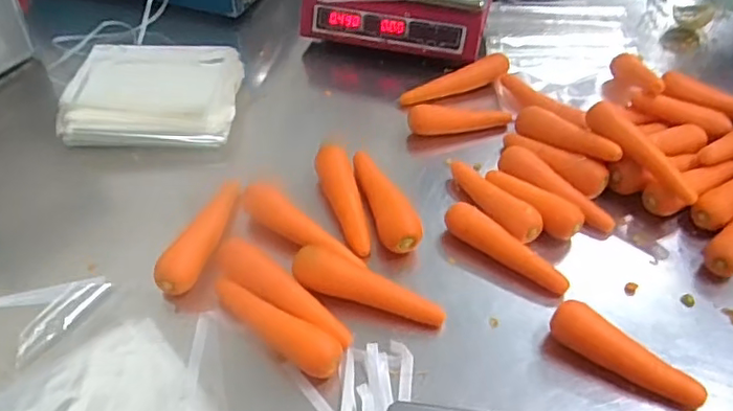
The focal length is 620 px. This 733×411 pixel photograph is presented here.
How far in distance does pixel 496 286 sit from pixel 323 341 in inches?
8.35

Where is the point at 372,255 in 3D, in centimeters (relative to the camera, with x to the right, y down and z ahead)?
(0.7, 6.1, 76.0)

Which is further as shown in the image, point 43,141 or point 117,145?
point 43,141

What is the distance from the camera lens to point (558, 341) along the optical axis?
0.638m

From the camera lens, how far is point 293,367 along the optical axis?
0.616 meters

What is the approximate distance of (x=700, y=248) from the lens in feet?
2.487

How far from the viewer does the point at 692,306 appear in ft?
2.276

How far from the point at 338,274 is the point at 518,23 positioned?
61.3cm

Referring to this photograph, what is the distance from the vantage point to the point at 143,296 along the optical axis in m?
0.679

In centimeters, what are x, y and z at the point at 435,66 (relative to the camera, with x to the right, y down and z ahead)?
(11.4, -23.1, 103.3)

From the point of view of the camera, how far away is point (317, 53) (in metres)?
1.097

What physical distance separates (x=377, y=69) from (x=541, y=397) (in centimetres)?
65.2

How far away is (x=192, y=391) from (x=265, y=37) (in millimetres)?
705

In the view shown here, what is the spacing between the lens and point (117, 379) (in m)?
0.608

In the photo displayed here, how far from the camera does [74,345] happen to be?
24.97 inches

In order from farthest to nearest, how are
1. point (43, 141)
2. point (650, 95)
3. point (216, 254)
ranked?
point (43, 141), point (650, 95), point (216, 254)

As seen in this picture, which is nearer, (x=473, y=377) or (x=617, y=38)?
(x=473, y=377)

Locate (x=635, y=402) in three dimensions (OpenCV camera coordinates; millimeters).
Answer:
(264, 193, 612)

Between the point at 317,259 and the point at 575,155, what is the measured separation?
36.4 centimetres

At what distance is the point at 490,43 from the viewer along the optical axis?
1.048 m

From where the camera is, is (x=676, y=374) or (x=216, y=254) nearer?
(x=676, y=374)

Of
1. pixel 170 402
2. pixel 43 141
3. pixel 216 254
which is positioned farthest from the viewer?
pixel 43 141

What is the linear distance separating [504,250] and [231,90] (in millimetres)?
449
